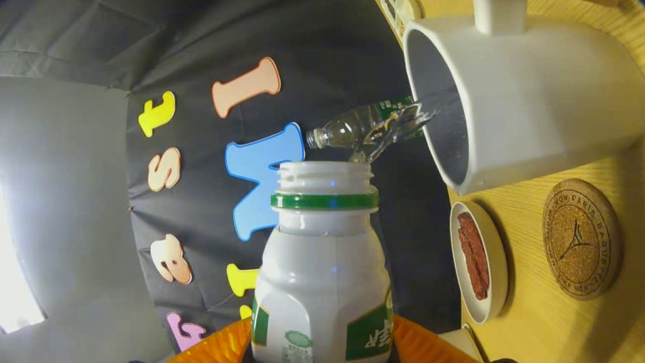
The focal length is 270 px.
The spot at pixel (327,281) is how far from the spot at pixel (183,232)? (in cm) A rough figure will do. roughly 108 centimetres
Could you tell me how far apart the spot at pixel (278,348) and the spot at pixel (375,257) really are? (in cm) A rough figure will do. roughly 5 centimetres
How much farther than the spot at pixel (278,348) is the spot at pixel (141,113) from the camera? (in cm) A rough figure will do. roughly 103 centimetres
Where along the depth axis is the spot at pixel (327,281), counting from the camera? (in cm) A rough figure will do. roughly 8 centimetres
Work out which of the spot at pixel (183,232) and the spot at pixel (375,257) is closer to the camera. the spot at pixel (375,257)
Give me the range from the camera to the spot at pixel (317,26). (in cm) A rough figure will do. roughly 82 centimetres
distance from camera to the spot at pixel (136,131)? (in cm) A rough figure will do. roughly 113 centimetres
